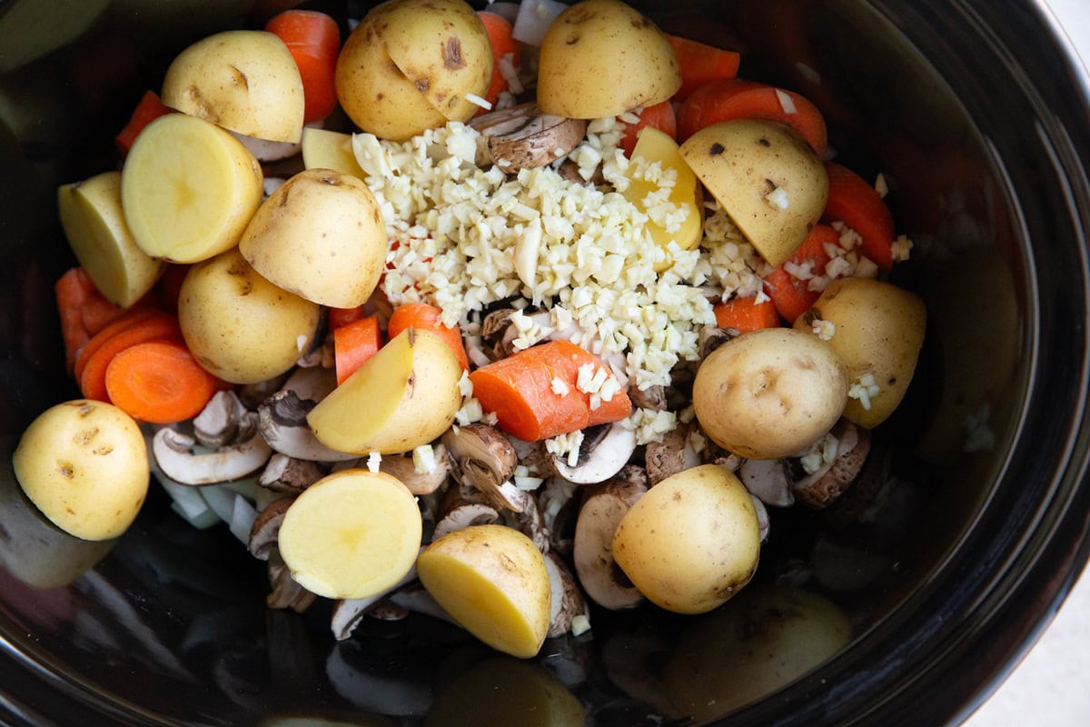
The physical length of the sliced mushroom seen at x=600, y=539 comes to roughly 44 mm.
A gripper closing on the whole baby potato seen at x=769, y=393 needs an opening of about 37 mm.
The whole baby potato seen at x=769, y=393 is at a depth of 350 mm.
